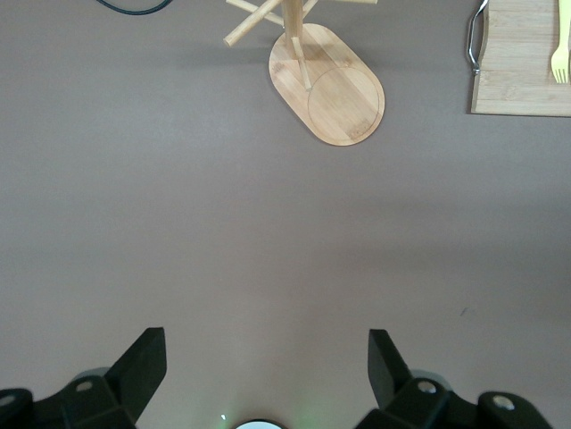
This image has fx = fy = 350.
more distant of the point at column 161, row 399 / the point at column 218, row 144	point at column 161, row 399
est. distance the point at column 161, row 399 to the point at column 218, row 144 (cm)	52.6
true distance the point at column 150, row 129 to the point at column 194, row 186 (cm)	12.4
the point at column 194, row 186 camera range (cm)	62.2
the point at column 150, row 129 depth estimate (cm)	60.6
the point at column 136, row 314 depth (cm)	66.7
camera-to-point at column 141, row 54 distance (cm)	58.5
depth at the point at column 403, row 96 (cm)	58.5
